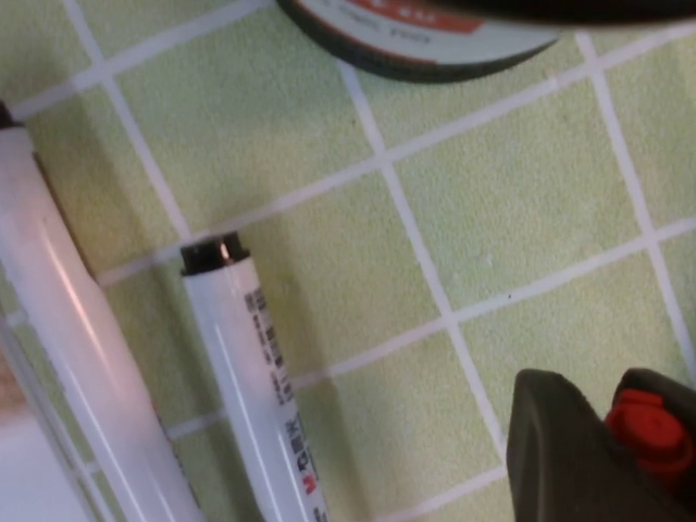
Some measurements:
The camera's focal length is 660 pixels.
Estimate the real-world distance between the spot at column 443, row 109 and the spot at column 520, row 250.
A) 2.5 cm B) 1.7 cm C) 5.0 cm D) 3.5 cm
D
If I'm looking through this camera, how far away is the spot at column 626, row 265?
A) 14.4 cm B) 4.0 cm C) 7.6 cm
A
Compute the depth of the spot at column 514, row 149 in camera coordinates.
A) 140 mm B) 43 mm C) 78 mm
A
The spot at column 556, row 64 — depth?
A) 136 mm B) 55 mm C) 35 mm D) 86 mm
A
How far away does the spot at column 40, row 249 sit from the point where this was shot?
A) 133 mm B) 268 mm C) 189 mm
A
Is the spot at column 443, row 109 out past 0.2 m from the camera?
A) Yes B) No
B
